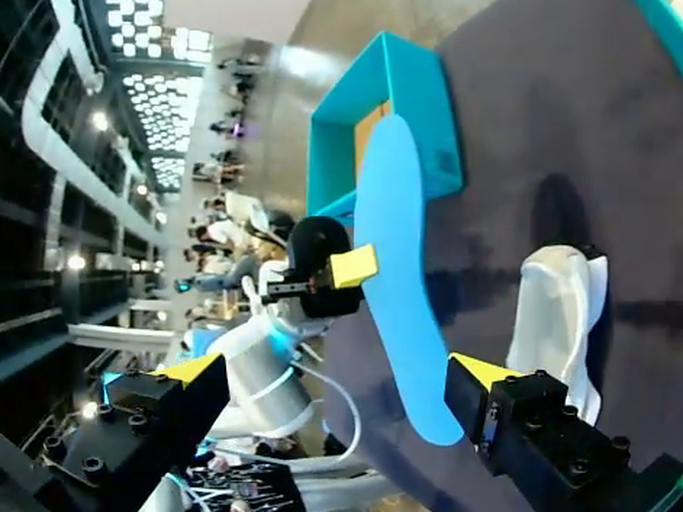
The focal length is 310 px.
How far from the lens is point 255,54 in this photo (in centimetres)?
568.5

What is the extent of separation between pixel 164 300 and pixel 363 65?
751.1 centimetres

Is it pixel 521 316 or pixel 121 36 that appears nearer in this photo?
pixel 521 316

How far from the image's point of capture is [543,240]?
1.124 feet

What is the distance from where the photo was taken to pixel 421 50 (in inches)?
19.07

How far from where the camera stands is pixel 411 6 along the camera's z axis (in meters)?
1.74

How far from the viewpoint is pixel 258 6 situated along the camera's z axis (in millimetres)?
4038

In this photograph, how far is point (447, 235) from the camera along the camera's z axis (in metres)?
0.51

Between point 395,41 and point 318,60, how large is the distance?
375.7 cm

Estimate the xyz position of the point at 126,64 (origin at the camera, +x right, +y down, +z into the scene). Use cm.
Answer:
(-517.8, -458.0, 489.9)

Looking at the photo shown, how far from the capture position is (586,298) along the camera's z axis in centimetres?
22.1

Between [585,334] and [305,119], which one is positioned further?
[305,119]

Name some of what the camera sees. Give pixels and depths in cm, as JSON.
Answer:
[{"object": "insole", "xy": [399, 254], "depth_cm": 20.1}]

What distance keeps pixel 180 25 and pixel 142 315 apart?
6585 millimetres

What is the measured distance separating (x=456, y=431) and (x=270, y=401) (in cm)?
29.3

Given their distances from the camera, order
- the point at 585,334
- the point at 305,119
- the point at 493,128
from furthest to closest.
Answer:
the point at 305,119, the point at 493,128, the point at 585,334

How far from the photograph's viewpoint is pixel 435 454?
1.564 feet

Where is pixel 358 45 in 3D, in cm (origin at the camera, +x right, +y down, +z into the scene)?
(17.8, -206.9, 249.5)
